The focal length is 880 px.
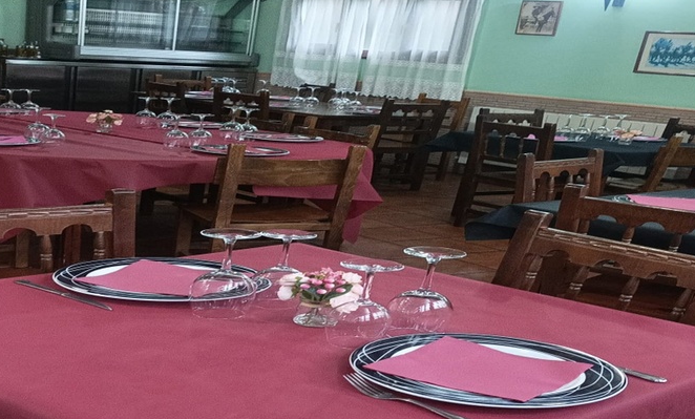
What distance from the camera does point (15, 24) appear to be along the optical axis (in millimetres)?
9760

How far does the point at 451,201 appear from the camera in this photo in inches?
302

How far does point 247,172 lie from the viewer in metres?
2.87

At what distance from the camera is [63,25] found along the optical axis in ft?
31.4

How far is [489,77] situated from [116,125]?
608 centimetres

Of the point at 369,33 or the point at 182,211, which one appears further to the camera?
the point at 369,33

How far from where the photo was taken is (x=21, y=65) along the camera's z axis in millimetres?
9035

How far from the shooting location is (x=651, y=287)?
306 centimetres

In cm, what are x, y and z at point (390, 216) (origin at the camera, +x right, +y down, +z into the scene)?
(31, 5, 645)

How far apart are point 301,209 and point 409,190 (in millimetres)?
4169

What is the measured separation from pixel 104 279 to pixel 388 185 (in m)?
6.75

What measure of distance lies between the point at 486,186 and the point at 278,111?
3442 millimetres

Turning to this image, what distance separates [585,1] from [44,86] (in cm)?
565

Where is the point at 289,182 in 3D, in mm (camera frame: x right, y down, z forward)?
(-197, -92, 2966)

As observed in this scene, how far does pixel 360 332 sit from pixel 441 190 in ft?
22.9

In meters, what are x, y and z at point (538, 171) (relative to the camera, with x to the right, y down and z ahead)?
(0.71, -0.14, 3.26)

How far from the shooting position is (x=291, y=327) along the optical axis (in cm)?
134

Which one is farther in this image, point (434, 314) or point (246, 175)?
point (246, 175)

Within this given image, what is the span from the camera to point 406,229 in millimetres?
6016

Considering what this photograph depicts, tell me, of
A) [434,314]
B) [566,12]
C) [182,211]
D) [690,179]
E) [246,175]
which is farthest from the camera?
[566,12]

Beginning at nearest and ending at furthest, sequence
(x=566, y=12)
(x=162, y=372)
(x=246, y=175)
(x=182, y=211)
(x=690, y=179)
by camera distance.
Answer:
1. (x=162, y=372)
2. (x=246, y=175)
3. (x=182, y=211)
4. (x=690, y=179)
5. (x=566, y=12)

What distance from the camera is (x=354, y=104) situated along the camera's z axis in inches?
327

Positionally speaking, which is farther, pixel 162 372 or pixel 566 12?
pixel 566 12
